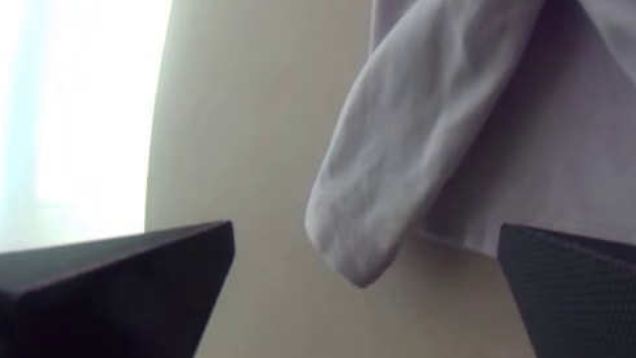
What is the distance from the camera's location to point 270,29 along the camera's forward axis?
1.012ft

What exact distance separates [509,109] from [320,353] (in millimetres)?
178

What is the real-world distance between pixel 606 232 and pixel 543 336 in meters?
0.07

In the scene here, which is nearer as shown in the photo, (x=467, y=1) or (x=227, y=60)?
(x=467, y=1)

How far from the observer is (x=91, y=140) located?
23.47 inches

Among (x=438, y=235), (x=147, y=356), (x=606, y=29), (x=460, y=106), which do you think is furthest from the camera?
(x=438, y=235)

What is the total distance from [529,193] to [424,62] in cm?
6.5

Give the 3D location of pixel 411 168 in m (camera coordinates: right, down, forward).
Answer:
(0.037, -0.004, 0.177)

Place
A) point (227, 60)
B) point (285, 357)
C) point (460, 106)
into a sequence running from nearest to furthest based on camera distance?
point (460, 106) → point (285, 357) → point (227, 60)

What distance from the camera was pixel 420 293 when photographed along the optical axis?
0.665ft

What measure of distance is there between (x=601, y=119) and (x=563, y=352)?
0.322 feet

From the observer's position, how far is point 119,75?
23.73 inches

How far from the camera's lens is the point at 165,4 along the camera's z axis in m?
0.52

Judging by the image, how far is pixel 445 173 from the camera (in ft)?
0.57

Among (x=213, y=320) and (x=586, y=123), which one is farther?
(x=213, y=320)

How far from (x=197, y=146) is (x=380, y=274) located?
0.820 ft

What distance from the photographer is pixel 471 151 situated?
0.593ft

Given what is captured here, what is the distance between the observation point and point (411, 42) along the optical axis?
0.17 meters

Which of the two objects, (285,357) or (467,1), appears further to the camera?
(285,357)

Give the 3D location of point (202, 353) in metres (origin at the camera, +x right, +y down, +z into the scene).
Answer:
(-0.109, 0.163, 0.391)

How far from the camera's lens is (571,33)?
0.14m

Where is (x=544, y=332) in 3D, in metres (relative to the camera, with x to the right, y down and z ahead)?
(0.047, 0.034, 0.084)

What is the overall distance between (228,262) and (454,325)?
12.0 centimetres
